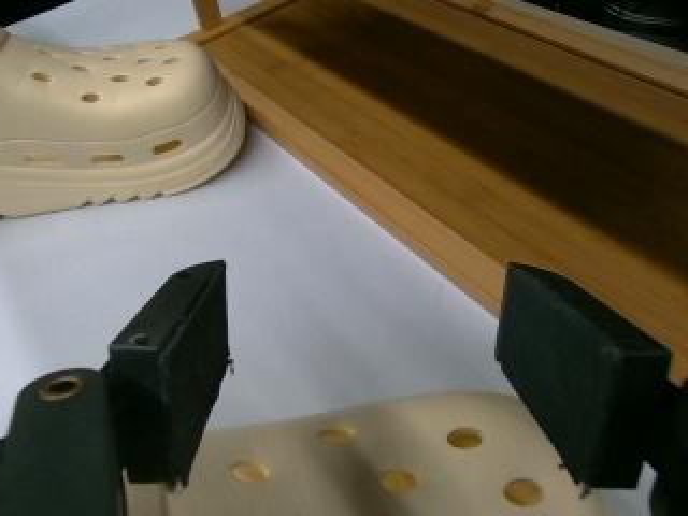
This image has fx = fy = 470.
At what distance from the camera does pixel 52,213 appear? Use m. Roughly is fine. 0.29 m
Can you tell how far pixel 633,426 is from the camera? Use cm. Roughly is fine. 7 cm
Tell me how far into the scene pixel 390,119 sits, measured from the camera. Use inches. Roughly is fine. 12 in
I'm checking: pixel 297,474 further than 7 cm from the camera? Yes
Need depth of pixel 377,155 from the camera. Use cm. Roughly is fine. 29 cm
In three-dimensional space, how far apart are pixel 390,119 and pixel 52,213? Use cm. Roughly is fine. 23 cm
